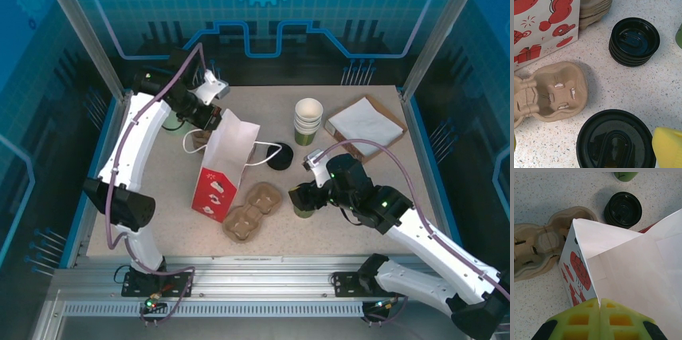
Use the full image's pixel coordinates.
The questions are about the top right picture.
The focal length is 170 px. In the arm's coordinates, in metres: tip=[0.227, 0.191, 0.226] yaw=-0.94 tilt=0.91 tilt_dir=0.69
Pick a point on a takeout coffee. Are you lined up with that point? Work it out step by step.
Takeout coffee: pixel (615, 144)
Spot straight below the gripper: (589, 144)
Offset right in the image: about 0.028 m
Offset up in the image: about -0.001 m
Image right, in the arm's axes = (cos(yaw), sin(yaw)) = (cos(-0.94), sin(-0.94)) = (0.590, -0.808)
Image up, in the arm's axes = (-sin(yaw), cos(yaw)) = (0.808, 0.590)
Move = offset right * image right + offset up * image up = 0.028 * (0.590, -0.808) + (-0.001) * (0.808, 0.590) = (0.016, -0.023) m
New position = tip + move = (0.227, 0.191) + (0.016, -0.023) = (0.243, 0.168) m
Length of the move = sqrt(0.016^2 + (-0.023)^2) = 0.028 m
Lined up (within 0.02 m)? 0.028 >= 0.02, so no
